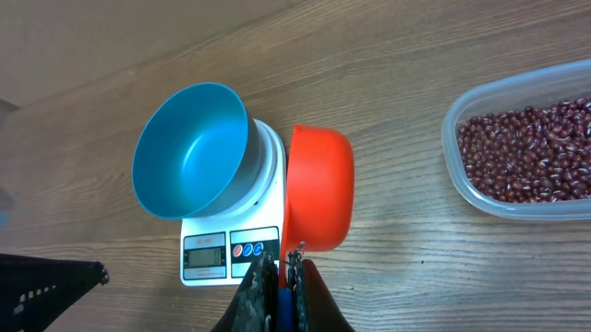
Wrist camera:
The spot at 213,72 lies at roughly 52.9 centimeters from the camera.
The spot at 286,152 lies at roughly 40.3 centimeters from the camera.
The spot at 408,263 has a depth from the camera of 30.1 centimeters.
